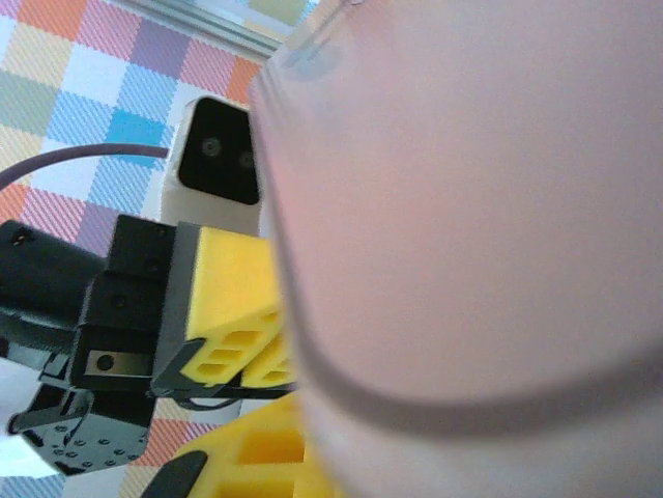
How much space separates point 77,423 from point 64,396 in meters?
0.023

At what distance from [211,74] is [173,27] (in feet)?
0.340

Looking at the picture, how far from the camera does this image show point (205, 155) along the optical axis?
6.97 inches

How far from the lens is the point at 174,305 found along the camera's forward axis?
132 millimetres

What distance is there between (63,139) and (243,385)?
28.53 inches

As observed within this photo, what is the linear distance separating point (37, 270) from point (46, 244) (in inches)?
0.64

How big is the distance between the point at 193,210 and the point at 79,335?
68 millimetres

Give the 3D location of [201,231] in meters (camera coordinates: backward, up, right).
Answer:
(-0.124, 0.006, -0.038)

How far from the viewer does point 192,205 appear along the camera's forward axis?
18.4 cm

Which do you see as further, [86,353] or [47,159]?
[47,159]

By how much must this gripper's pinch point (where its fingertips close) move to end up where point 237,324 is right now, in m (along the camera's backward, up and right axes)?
(-0.019, 0.015, -0.026)

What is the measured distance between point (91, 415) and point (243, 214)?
0.492ft

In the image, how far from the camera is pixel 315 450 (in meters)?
0.064

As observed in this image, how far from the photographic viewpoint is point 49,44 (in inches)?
26.88

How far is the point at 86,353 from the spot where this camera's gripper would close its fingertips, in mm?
109

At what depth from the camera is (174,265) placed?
146 millimetres

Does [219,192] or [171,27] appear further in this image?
[171,27]

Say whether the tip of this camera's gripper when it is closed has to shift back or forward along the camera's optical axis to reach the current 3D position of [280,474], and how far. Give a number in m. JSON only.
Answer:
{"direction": "back", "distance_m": 0.034}

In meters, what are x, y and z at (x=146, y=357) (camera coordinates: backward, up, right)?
(-0.161, -0.042, -0.071)

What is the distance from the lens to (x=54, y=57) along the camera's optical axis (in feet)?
2.249

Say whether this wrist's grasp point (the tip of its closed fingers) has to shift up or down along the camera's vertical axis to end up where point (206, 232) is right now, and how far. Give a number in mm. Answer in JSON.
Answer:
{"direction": "up", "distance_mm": 40}

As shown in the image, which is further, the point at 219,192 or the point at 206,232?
the point at 219,192

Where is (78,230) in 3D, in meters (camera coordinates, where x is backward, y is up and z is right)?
(-0.694, 0.034, -0.427)

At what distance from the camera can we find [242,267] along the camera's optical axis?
116 mm

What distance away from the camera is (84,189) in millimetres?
698

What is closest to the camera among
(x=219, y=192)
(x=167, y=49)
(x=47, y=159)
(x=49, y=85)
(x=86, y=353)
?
(x=86, y=353)

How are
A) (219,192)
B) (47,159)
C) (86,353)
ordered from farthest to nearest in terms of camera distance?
(47,159)
(219,192)
(86,353)
